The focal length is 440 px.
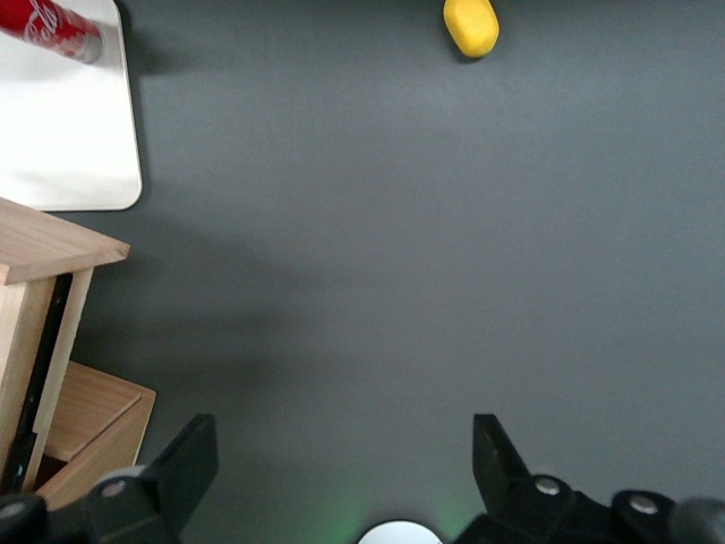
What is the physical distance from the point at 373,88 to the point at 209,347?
16.75 inches

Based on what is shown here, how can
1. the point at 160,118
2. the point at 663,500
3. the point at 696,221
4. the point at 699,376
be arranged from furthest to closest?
the point at 699,376
the point at 696,221
the point at 160,118
the point at 663,500

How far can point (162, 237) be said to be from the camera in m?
0.599

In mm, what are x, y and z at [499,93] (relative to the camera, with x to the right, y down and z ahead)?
(170, -231, 561)

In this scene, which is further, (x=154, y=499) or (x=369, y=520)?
(x=369, y=520)

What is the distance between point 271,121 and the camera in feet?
1.858

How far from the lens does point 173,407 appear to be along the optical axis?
0.655 meters

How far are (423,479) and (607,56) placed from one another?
0.656 metres

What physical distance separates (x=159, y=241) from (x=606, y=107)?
0.626 metres

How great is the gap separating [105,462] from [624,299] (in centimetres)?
73.0

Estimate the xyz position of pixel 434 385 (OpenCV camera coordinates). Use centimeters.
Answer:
(9.9, 16.9, 64.9)

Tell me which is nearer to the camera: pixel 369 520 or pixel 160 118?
pixel 160 118

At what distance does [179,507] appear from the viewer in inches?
4.47

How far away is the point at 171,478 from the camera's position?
0.357ft

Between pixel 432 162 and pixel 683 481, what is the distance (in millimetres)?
646

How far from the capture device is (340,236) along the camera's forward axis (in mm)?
600

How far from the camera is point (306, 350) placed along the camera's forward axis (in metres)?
0.636

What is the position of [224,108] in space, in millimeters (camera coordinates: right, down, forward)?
(-185, -213, 562)

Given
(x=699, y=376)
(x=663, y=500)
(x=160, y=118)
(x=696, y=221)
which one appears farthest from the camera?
(x=699, y=376)

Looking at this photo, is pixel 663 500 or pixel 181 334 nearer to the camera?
pixel 663 500

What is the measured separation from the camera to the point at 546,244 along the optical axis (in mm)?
604

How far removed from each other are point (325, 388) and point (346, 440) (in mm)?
92

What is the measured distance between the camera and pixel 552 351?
2.097 feet
